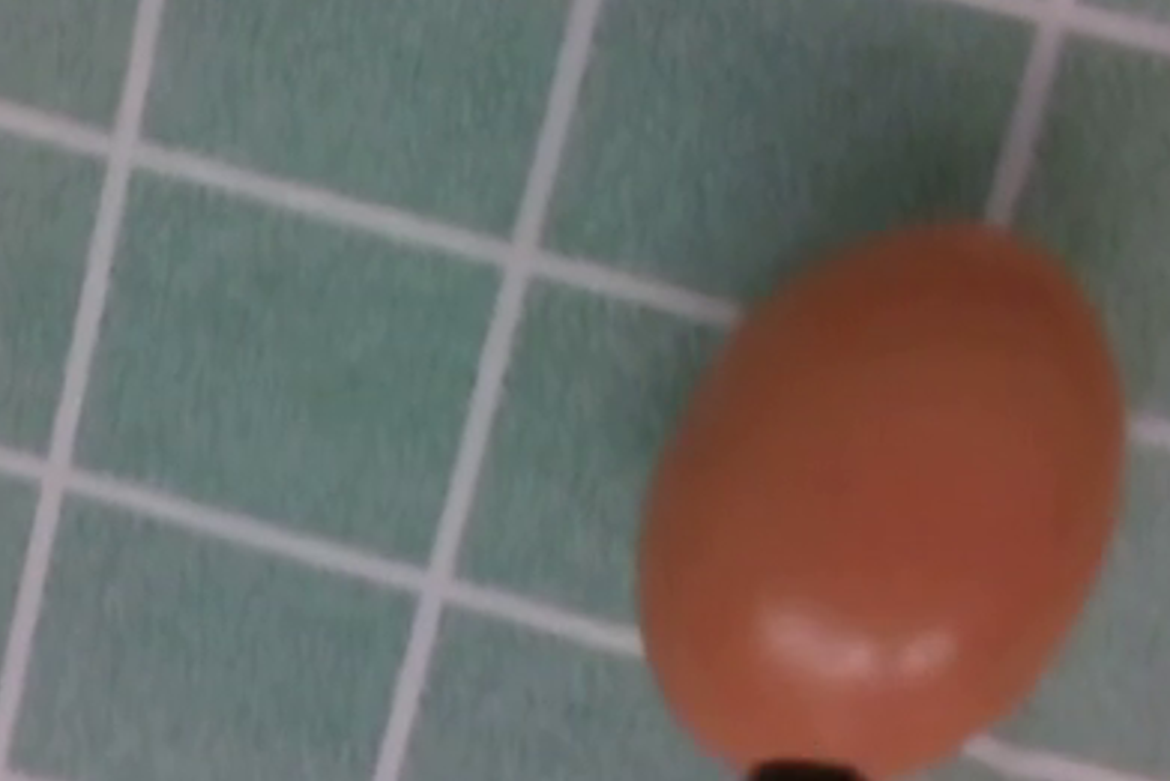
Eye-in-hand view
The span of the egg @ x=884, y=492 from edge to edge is 4.2cm.
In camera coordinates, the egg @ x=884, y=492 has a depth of 17.0cm.
